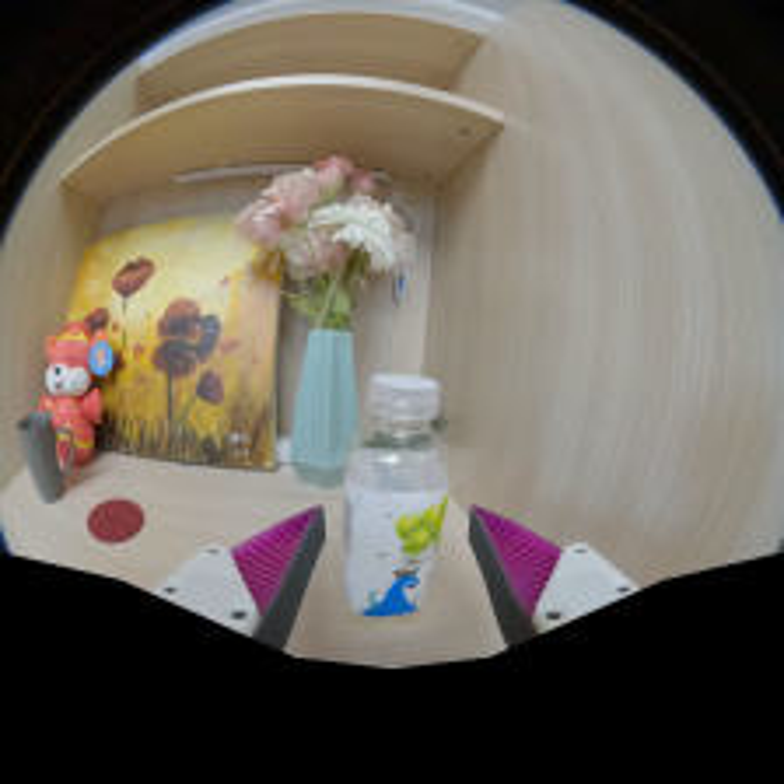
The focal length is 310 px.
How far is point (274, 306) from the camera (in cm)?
40.4
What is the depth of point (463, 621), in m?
0.184
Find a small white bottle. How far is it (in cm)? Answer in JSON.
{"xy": [397, 484], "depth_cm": 15.6}
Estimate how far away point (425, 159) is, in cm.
37.7
